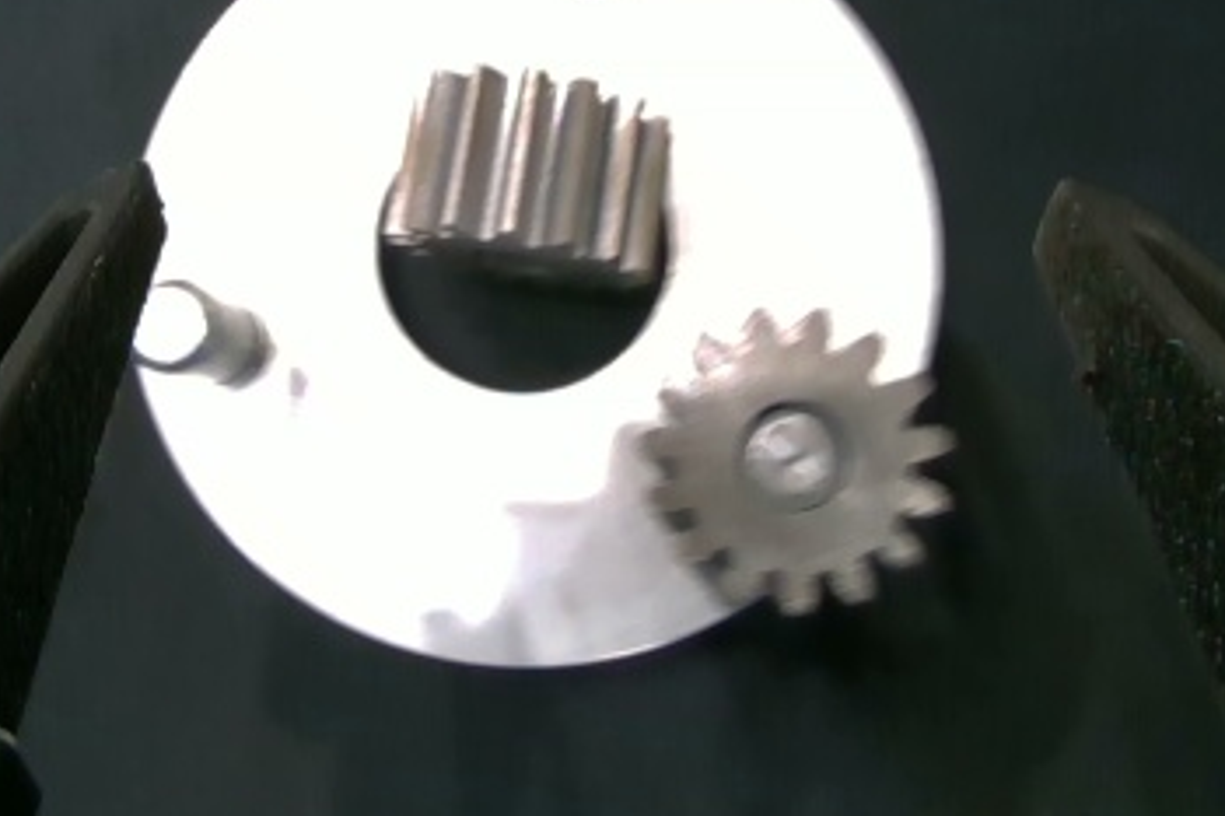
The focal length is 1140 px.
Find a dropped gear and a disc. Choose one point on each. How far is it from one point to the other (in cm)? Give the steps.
Dropped gear: at (533, 183), depth ≈ 16.5 cm
Disc: at (792, 68), depth ≈ 19.3 cm
Difference in the image plane ≈ 4.9 cm
Depth difference = 19.3 − 16.5 = 2.8 cm
Distance = √(difference in the image plane² + depth difference²) = √(4.9² + 2.8²) = 5.6 cm
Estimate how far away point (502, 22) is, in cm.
19.9
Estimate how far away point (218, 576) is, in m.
0.19
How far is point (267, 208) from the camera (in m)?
0.20
